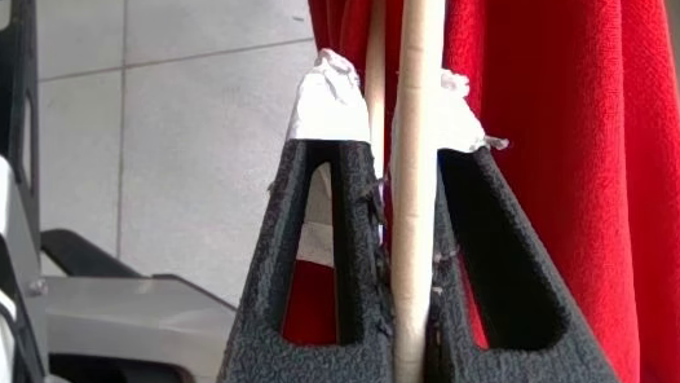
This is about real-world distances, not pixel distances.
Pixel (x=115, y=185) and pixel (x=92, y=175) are 0.039 m apart.
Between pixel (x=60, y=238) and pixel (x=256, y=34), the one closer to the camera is pixel (x=60, y=238).
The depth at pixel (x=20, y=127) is 0.528 m.
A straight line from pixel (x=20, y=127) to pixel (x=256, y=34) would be 0.717 m long.
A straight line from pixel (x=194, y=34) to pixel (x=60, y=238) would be 0.521 m long.
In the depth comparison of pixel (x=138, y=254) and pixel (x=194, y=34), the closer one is pixel (x=138, y=254).
